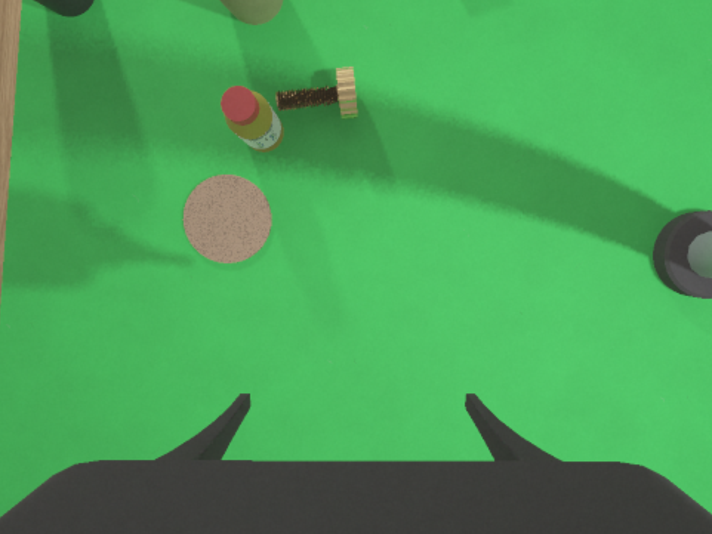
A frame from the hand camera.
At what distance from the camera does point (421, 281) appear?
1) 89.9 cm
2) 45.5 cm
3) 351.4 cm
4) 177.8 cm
2
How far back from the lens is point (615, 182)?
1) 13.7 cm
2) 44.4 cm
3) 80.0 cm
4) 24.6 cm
2
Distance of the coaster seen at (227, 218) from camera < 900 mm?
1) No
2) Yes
2
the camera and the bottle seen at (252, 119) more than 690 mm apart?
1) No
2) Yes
1
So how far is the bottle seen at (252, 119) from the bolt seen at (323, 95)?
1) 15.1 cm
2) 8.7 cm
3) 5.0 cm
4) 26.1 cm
2
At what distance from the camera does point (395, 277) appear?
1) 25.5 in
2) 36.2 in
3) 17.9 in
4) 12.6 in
3
